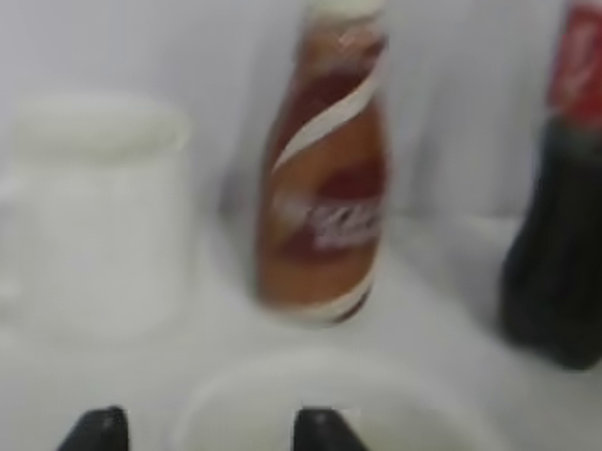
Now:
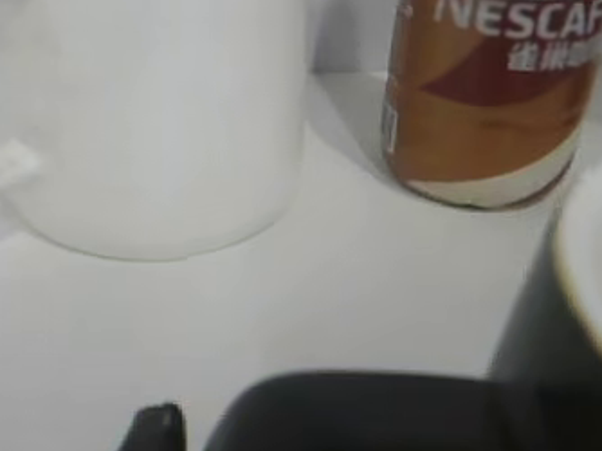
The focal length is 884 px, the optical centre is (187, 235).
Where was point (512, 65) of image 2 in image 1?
[318, 244]
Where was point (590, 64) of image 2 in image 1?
[373, 238]
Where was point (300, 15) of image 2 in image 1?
[191, 204]
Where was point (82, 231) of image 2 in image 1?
[48, 334]
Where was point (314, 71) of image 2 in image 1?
[219, 210]
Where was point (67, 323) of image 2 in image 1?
[37, 395]
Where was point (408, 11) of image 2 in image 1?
[261, 200]
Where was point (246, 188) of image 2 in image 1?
[153, 310]
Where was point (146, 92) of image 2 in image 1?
[92, 256]
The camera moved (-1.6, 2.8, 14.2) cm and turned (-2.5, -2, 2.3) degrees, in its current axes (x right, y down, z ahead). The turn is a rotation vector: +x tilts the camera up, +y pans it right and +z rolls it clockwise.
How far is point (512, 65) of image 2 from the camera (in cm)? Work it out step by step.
Match in image 1: (318, 244)
Lens distortion: small
Corrected for the turn = (318, 244) rotated by (2.5, 2, -2.3) degrees = (349, 199)
Parallax in x = 349 - 512 = -163 px
Pixels from centre = 349 - 187 = 162 px
Depth = (focal length × move right - pixels from centre × move ahead) / parallax = (884 × (-1.6) - 162 × 14.2) / (-163) = (-1414.4 - 2300.4) / (-163) = -3714.8 / (-163) = 22.8 cm
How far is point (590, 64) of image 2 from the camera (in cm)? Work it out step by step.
Match in image 1: (373, 238)
Lens distortion: small
Corrected for the turn = (373, 238) rotated by (2.5, 2, -2.3) degrees = (405, 191)
Parallax in x = 405 - 590 = -185 px
Pixels from centre = 405 - 187 = 218 px
Depth = (focal length × move right - pixels from centre × move ahead) / parallax = (884 × (-1.6) - 218 × 14.2) / (-185) = (-1414.4 - 3095.6) / (-185) = -4510 / (-185) = 24.4 cm
